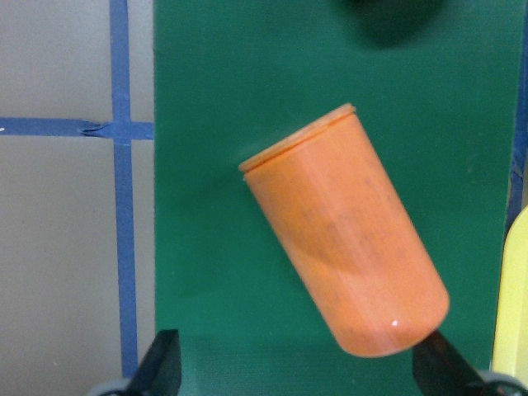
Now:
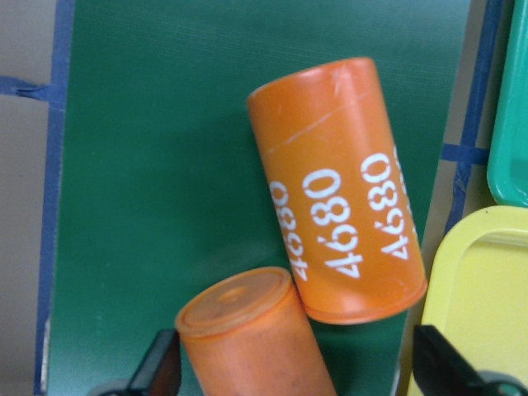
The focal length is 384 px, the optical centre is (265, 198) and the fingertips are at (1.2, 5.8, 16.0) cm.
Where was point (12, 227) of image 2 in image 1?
[90, 260]
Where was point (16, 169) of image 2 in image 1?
[88, 206]
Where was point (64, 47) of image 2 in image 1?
[123, 85]
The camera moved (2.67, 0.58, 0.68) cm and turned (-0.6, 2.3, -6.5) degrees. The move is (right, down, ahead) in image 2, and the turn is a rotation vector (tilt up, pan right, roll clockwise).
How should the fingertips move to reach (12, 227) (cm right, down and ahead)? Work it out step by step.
Match in image 1: (90, 260)
Lens distortion: small
With the camera's turn undone = (90, 260) rotated by (0.6, -2.3, 6.5) degrees = (65, 236)
Parallax in x = 65 - 12 = 53 px
Pixels from centre = 65 - 265 = -200 px
Depth = (focal length * move right - pixels from centre * move ahead) / parallax = (384 * 2.67 - (-200) * 0.68) / 53 = (1025.28 - (-136)) / 53 = 1161.28 / 53 = 21.9 cm
Right of the camera = (x - centre x) * depth / focal length = (12 - 265) * 21.9 / 384 = -14.4 cm
Down from the camera = (y - centre y) * depth / focal length = (227 - 198) * 21.9 / 384 = 1.7 cm
From the fingertips = (right, down, depth) - fingertips = (-14.4, 1.7, 21.9) - (1.2, 5.8, 16.0) = (-15.6, -4.1, 5.9) cm
Between the fingers? no
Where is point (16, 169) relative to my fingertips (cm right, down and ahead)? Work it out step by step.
Match in image 1: (88, 206)
Lens distortion: small
With the camera's turn undone = (88, 206) rotated by (0.6, -2.3, 6.5) degrees = (69, 181)
Parallax in x = 69 - 16 = 53 px
Pixels from centre = 69 - 265 = -196 px
Depth = (focal length * move right - pixels from centre * move ahead) / parallax = (384 * 2.67 - (-196) * 0.68) / 53 = (1025.28 - (-133.28)) / 53 = 1158.56 / 53 = 21.9 cm
Right of the camera = (x - centre x) * depth / focal length = (16 - 265) * 21.9 / 384 = -14.2 cm
Down from the camera = (y - centre y) * depth / focal length = (169 - 198) * 21.9 / 384 = -1.7 cm
From the fingertips = (right, down, depth) - fingertips = (-14.2, -1.7, 21.9) - (1.2, 5.8, 16.0) = (-15.4, -7.5, 5.9) cm
Between the fingers? no
